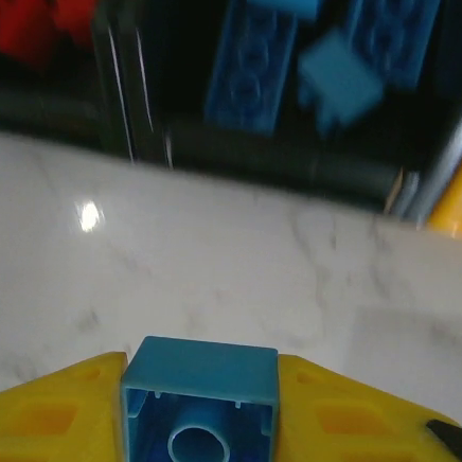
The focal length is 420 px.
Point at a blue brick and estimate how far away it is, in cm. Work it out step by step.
Position in the image: (258, 34)
Endpoints: (217, 51), (287, 67)
Apparent size = sqrt((287 - 217)^2 + (67 - 51)^2) = 72 px
Real size: about 3.1 cm
Depth = focal length * real size / apparent size = 420 * 3.1 / 72 = 18.1 cm
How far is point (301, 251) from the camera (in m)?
0.198
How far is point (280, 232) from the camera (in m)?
0.201
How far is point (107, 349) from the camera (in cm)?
21.8
